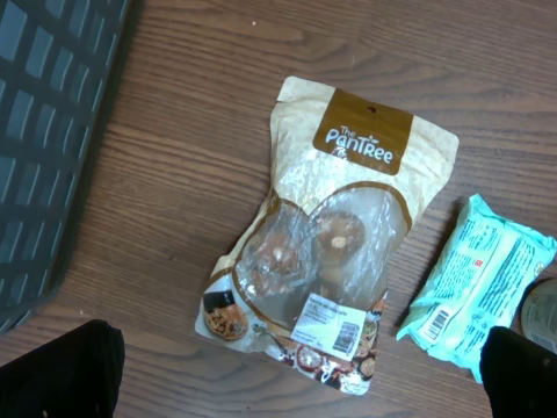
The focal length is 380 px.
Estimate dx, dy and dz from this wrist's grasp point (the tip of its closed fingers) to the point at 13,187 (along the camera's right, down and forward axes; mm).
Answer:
(-152, -46, 122)

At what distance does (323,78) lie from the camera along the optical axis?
1.054ft

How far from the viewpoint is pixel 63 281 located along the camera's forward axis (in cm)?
32.6

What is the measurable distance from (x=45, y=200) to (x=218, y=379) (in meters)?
0.189

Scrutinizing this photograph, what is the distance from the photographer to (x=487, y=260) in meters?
0.277

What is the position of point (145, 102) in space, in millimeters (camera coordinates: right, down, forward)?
(-114, -92, 331)

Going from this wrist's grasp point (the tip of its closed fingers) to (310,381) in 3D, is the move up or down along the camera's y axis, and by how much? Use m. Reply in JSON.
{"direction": "down", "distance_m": 0.108}

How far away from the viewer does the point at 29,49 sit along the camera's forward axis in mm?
201

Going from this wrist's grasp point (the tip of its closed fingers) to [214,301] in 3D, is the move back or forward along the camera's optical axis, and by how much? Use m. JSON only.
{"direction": "forward", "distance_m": 0.193}

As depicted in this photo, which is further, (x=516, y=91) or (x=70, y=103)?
(x=516, y=91)

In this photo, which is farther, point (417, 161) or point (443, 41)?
point (443, 41)

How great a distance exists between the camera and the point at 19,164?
21.7 cm

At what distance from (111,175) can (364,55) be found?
24.0 centimetres

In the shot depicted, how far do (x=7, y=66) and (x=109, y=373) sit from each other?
0.560 feet

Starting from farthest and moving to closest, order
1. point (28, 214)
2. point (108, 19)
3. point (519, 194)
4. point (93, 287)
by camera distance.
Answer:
point (93, 287)
point (519, 194)
point (108, 19)
point (28, 214)

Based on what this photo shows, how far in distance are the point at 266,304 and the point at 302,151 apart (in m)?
0.119

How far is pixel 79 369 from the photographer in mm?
83

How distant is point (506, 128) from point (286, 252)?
0.215 m

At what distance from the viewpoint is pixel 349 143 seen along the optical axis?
287mm

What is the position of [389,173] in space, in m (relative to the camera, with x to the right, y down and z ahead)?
(0.084, -0.027, 0.282)

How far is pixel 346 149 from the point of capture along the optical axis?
28.6 cm

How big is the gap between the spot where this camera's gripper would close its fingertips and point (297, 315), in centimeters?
19.0

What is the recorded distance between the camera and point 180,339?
31.8 centimetres

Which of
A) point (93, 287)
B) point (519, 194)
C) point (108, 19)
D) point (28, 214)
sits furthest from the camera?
point (93, 287)

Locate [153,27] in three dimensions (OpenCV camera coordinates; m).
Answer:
(-0.109, -0.159, 0.334)

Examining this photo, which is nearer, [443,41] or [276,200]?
[276,200]

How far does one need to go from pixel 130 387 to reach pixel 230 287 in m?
0.127
